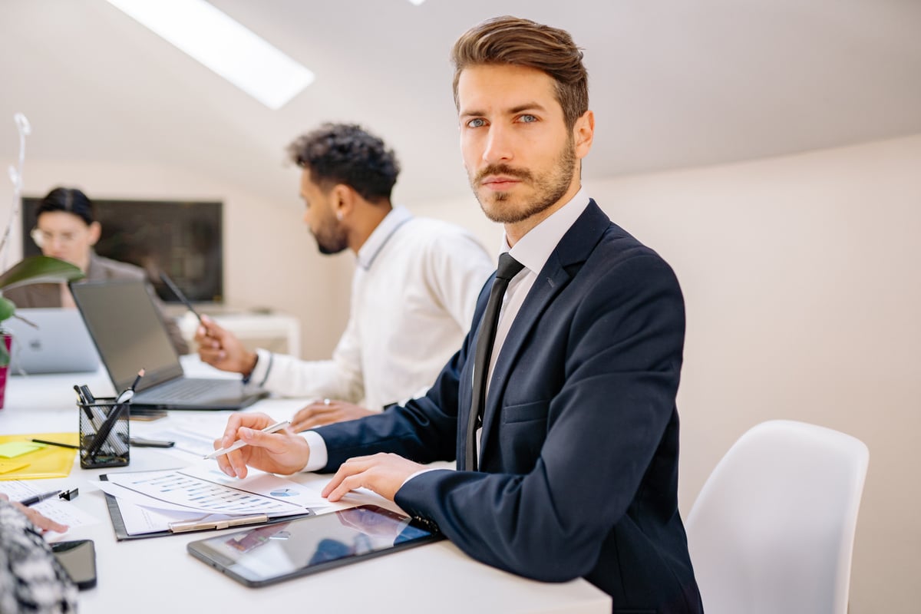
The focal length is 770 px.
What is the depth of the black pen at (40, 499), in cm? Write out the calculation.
Edges: (22, 504), (61, 490)
Physical size parallel to the image plane ≈ 6.0 cm
Size in pixels = √((61 − 22)² + (504 − 490)²) = 41 px
Depth = focal length × physical size / size in pixels = 770 × 6.0 / 41 = 112.7 cm
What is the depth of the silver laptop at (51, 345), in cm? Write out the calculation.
Edges: (9, 348), (95, 348)
Physical size parallel to the image plane ≈ 27.2 cm
Size in pixels = 95 − 9 = 86 px
Depth = focal length × physical size / size in pixels = 770 × 27.2 / 86 = 243.5 cm
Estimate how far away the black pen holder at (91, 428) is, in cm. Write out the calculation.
Edges: (103, 398), (103, 468)
Physical size parallel to the image plane ≈ 12.3 cm
Size in pixels = 468 − 398 = 70 px
Depth = focal length × physical size / size in pixels = 770 × 12.3 / 70 = 135.3 cm
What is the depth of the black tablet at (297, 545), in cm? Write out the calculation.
Edges: (187, 550), (440, 535)
Physical size parallel to the image plane ≈ 30.3 cm
Size in pixels = √((440 − 187)² + (550 − 535)²) = 253 px
Depth = focal length × physical size / size in pixels = 770 × 30.3 / 253 = 92.2 cm
